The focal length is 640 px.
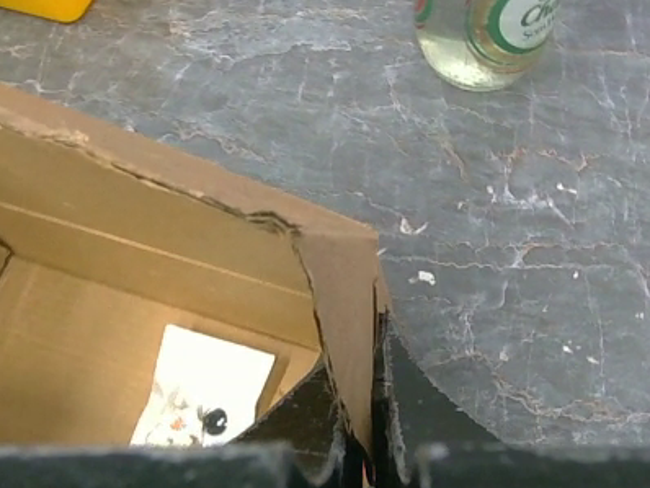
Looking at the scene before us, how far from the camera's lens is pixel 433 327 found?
26.0 centimetres

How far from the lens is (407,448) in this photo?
0.075 meters

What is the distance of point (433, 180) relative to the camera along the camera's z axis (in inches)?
11.34

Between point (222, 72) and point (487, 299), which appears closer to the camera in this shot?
point (487, 299)

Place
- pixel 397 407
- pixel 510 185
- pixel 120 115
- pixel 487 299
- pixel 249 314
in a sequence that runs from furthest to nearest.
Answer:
pixel 120 115 > pixel 510 185 > pixel 487 299 > pixel 249 314 > pixel 397 407

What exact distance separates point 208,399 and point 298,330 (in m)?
0.044

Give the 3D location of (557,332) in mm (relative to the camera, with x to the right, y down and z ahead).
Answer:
(95, 36, 253)

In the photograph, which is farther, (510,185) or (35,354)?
(510,185)

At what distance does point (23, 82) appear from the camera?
33.8 cm

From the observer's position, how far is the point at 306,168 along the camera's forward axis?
11.72 inches

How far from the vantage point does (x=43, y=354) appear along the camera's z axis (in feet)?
0.859

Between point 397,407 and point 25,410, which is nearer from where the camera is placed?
point 397,407

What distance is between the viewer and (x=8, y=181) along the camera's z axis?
0.203 metres

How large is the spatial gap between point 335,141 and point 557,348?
0.137 m

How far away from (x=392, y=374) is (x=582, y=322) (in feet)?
0.583

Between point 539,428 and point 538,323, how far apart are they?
0.042m

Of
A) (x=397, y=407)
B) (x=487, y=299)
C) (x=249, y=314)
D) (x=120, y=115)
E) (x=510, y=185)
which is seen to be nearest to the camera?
(x=397, y=407)

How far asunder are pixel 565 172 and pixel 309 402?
0.225 m

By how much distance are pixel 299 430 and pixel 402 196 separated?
210 mm

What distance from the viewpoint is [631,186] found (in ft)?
0.905

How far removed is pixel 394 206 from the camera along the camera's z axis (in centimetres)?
28.5

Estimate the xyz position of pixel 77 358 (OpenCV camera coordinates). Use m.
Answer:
(-0.098, 0.046, 0.261)

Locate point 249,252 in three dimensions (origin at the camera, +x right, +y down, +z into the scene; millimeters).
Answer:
(-21, 2, 185)
